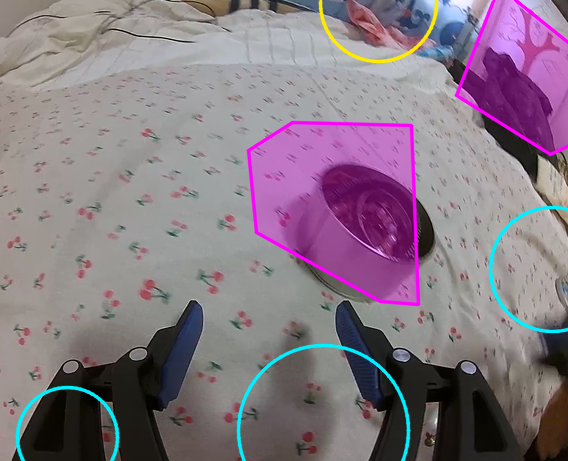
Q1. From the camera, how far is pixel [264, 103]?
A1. 29.7 cm.

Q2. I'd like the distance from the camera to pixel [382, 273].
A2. 14.5 cm.

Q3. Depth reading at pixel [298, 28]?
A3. 59.8 cm.

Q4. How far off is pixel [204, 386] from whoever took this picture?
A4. 11.3 cm.

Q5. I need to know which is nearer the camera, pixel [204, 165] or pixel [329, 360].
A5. Pixel [329, 360].

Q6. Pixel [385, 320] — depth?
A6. 16.3 cm.

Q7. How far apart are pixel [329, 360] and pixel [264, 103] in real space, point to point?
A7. 29.8 cm.

